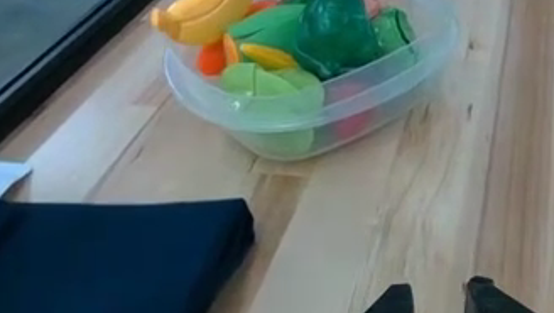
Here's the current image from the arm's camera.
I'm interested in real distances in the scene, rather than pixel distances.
How far are the point at 162,90 and the point at 186,21 from each other?
=> Approx. 8.1 cm
What distance is the point at 404,261 from the camera at?
=> Approx. 25.5 cm
Where along the depth axis is the point at 63,229, counting from the camera?
=> Approx. 31.3 cm
how far apart the point at 134,92 and the point at 418,163
=> Approx. 22.5 cm
For my depth test, please say which of the point at 162,90 and the point at 433,22 is the farther object.
=> The point at 162,90
